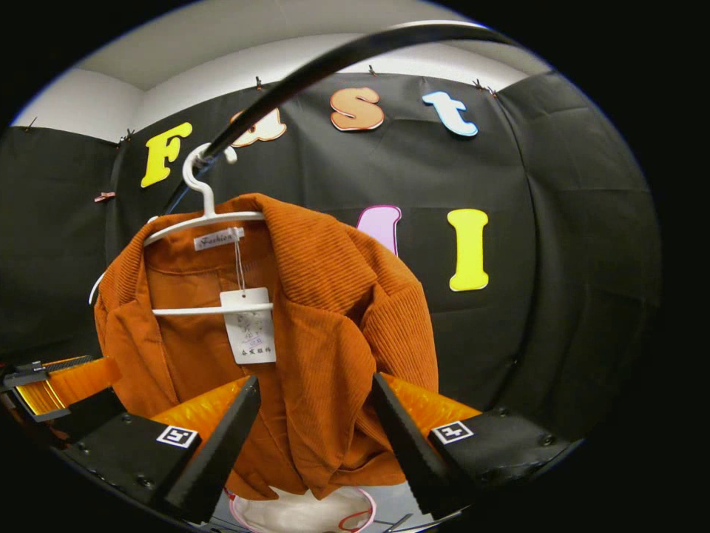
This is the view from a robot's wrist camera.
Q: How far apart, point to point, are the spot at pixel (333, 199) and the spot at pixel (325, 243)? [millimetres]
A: Roughly 536 millimetres.
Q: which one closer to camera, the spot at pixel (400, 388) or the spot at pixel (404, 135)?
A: The spot at pixel (400, 388).
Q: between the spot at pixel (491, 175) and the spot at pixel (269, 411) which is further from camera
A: The spot at pixel (491, 175).
